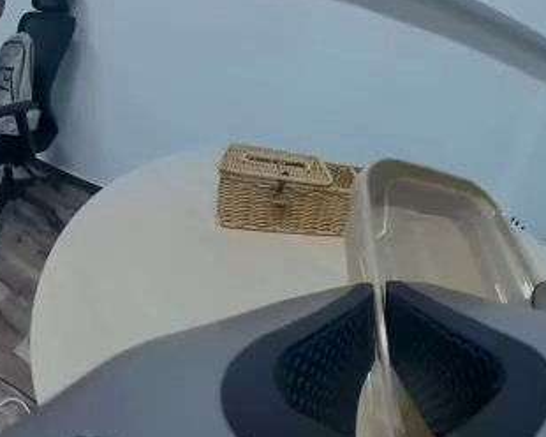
Pick the farther one: pixel (x=494, y=222) or pixel (x=469, y=111).
Answer:
The farther one is pixel (x=469, y=111).
Tell me how far into the scene pixel (x=150, y=314) sits, measured from the camera.
Answer:
Looks like 30 cm.
Which one is more in the foreground, pixel (x=346, y=67) or pixel (x=275, y=164)?
Answer:
pixel (x=275, y=164)
I'm wondering how far pixel (x=346, y=67) is from pixel (x=368, y=88).
Answer:
About 14 cm, straight-line.
From where this photo was taken, how far away is pixel (x=335, y=80)?
Answer:
Roughly 104 cm.
Would pixel (x=368, y=88) be more than 50 cm from the camera in this shot? Yes or no?
Answer:
yes
